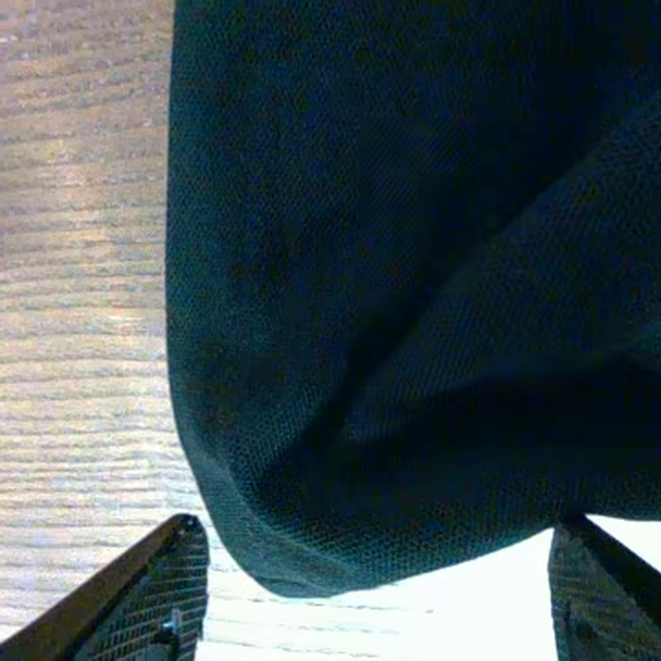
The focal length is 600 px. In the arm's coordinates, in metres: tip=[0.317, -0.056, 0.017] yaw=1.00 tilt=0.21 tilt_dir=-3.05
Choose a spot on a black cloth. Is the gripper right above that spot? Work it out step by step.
Black cloth: pixel (557, 221)
Spot straight below the gripper: (365, 511)
Error right in the picture ≈ 0.029 m
Error up in the picture ≈ 0.049 m
Picture right, in the arm's axes = (cos(yaw), sin(yaw)) = (cos(1.00), sin(1.00)) = (0.540, 0.841)
Picture up, in the arm's axes = (-sin(yaw), cos(yaw)) = (-0.841, 0.540)
Move = error right · picture right + error up · picture up = 0.029 · (0.540, 0.841) + 0.049 · (-0.841, 0.540) = (-0.026, 0.051) m
Target = tip + move = (0.317, -0.056) + (-0.026, 0.051) = (0.291, -0.005) m
Distance to move = √((-0.026)² + 0.051²) = 0.057 m
Lined up (within 0.02 m)? 0.057 ≥ 0.02, so no
